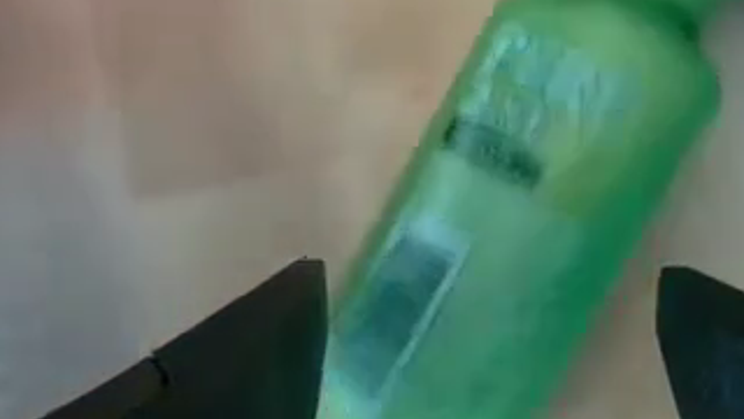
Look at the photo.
From the lens, the small bottle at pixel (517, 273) is about 12.4 cm away.
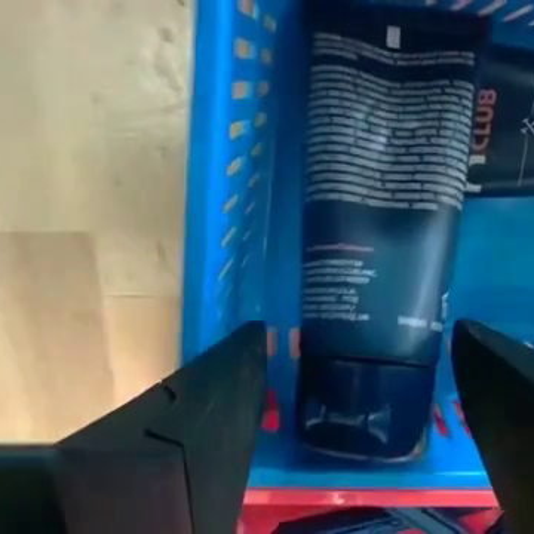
From the lens, the black tube is about 9.5 cm away.
